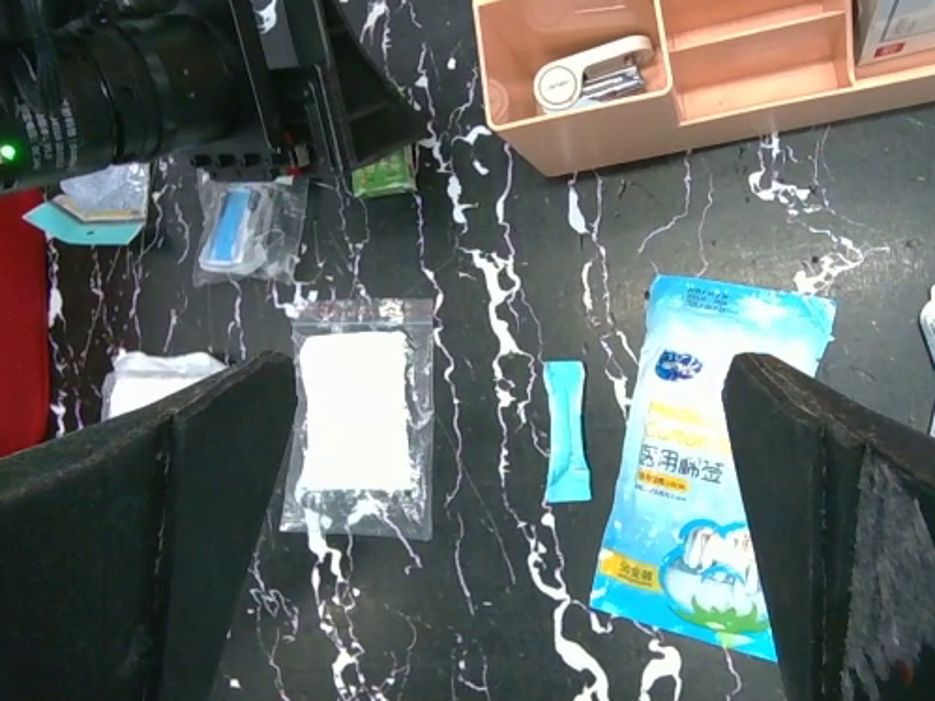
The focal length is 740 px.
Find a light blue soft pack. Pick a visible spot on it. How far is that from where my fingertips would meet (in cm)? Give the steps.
Where the fingertips would meet: pixel (508, 365), depth ≈ 14.9 cm
Light blue soft pack: pixel (679, 570), depth ≈ 36.2 cm
Forward = object depth − fingertip depth = 36.2 − 14.9 = 21.3 cm
Right of the fingertips ≈ 7.3 cm
Down from the fingertips ≈ 12.5 cm
Total distance = √(forward² + right² + down²) = √(21.3² + 7.3² + 12.5²) = 25.8 cm
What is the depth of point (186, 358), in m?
0.459
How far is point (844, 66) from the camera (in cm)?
34.2
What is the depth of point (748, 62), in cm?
36.4
